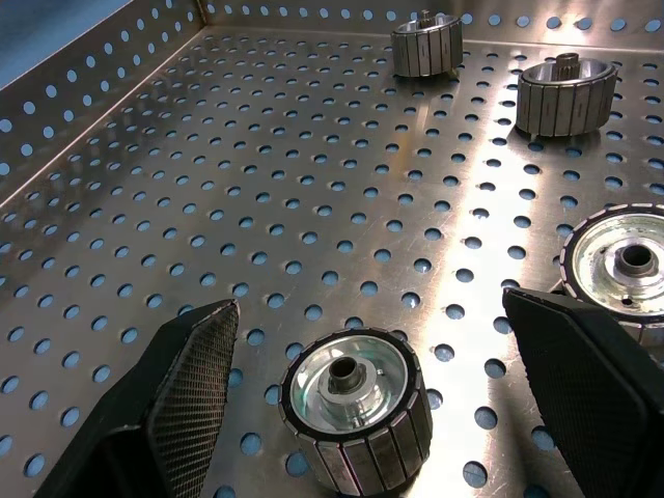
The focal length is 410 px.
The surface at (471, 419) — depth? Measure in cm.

About 11.2 cm.

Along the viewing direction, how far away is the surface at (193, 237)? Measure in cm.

That's 17.0 cm.

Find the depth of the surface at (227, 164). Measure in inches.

Maybe 7.8 in.

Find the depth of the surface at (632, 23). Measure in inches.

Looks like 8.0 in.

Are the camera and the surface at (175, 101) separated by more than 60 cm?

Nope.

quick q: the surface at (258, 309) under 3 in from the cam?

Nope.

